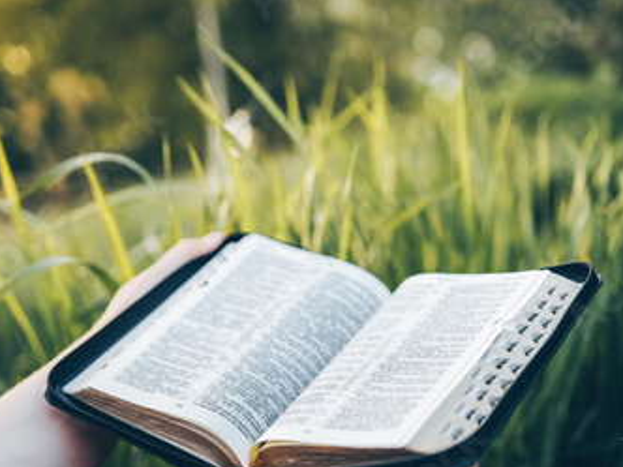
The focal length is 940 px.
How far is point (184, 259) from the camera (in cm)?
47.4
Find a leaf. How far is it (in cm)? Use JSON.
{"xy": [0, 297], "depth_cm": 45.8}
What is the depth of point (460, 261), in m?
0.567
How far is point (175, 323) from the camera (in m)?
0.431
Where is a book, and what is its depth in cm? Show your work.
Location: (318, 366)
Opposite edges: (47, 389), (562, 340)
Size in pixels = sqrt((562 - 47)^2 + (389 - 340)^2) = 517 px
True size ≈ 21.4 cm
Depth = focal length * true size / size in pixels = 940 * 21.4 / 517 = 38.9 cm
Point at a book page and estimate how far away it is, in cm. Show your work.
Location: (244, 340)
Opposite edges: (128, 400), (372, 276)
Size in pixels = sqrt((372 - 128)^2 + (400 - 276)^2) = 274 px
True size ≈ 12.3 cm
Depth = focal length * true size / size in pixels = 940 * 12.3 / 274 = 42.2 cm
